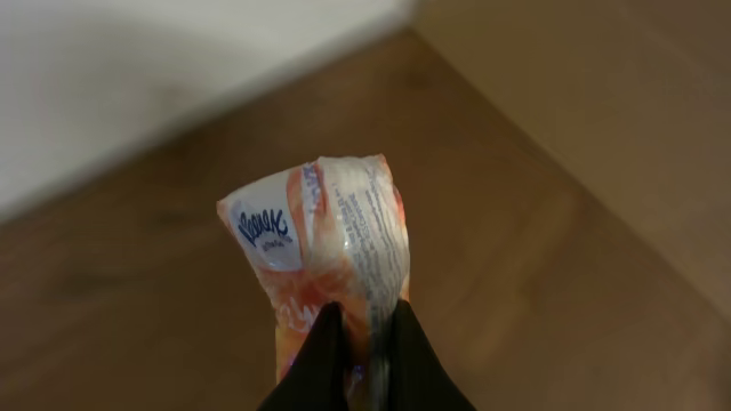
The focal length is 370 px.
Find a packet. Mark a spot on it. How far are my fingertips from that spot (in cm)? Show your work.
Where the fingertips would meet: pixel (361, 339), depth ≈ 9.5 cm
Packet: pixel (315, 218), depth ≈ 8.2 cm
Ahead = object depth - fingertip depth = 8.2 - 9.5 = -1.3 cm
Right of the fingertips ≈ -1.0 cm
Down from the fingertips ≈ -3.2 cm
Straight-line distance = √(ahead² + right² + down²) = √((-1.3)² + (-1.0)² + (-3.2)²) = 3.6 cm
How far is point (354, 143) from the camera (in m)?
0.400
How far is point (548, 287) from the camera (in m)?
0.374
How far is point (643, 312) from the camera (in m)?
0.386
